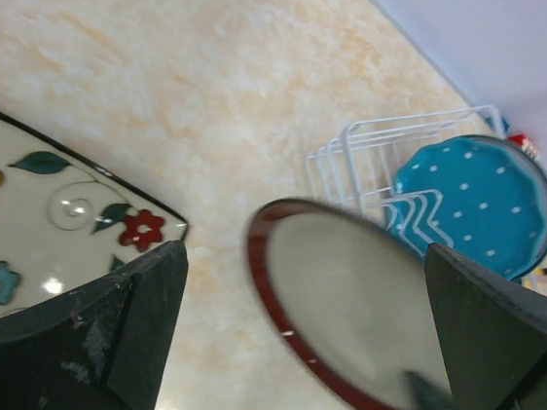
### what sideways move puts the gripper in line with the square leaf-patterned plate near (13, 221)? Measure in inches. No need to be exact. Return JSON. Use signs: + is right.
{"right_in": -9}

### How far to go forward till I'm level with the square leaf-patterned plate? Measure in inches. No need to be exact. Return JSON.
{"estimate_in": 5}

